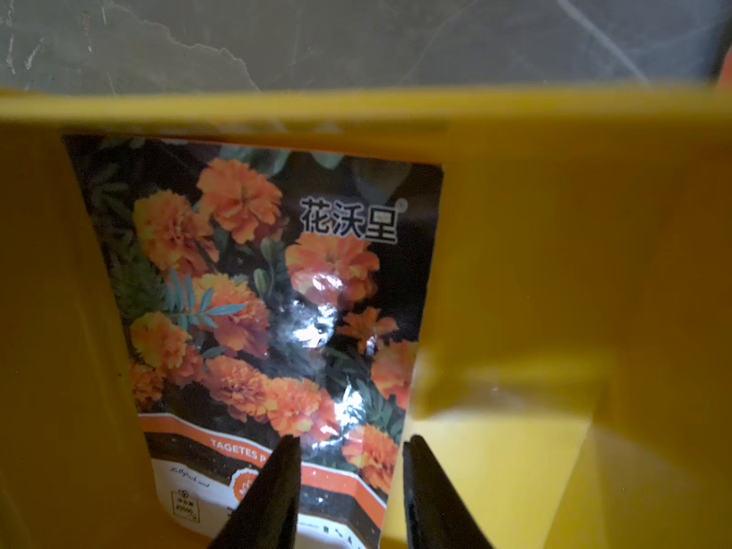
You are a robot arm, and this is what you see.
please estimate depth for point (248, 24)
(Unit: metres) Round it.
around 0.15 m

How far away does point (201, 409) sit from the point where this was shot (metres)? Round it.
around 0.12 m

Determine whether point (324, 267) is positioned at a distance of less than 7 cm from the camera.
no

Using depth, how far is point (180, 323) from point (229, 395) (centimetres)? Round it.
around 3 cm

